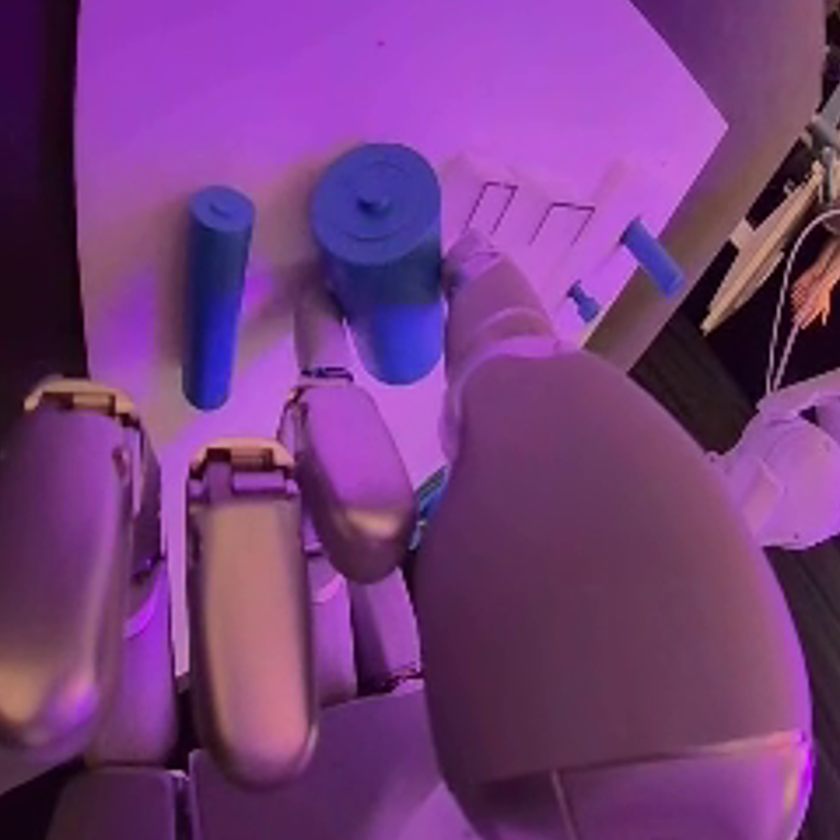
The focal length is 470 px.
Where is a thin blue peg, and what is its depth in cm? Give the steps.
Pixel: (215, 295)
Endpoints: (199, 407), (224, 188)
Size in pixels = √((224 − 199)² + (407 − 188)²) = 220 px
True size ≈ 4.7 cm
Depth = focal length × true size ÷ size in pixels = 470 × 4.7 ÷ 220 = 10.0 cm
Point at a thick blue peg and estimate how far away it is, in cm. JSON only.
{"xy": [383, 246], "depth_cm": 10.6}
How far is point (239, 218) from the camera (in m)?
0.09
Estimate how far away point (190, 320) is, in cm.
10.3
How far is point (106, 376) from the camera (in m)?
0.11
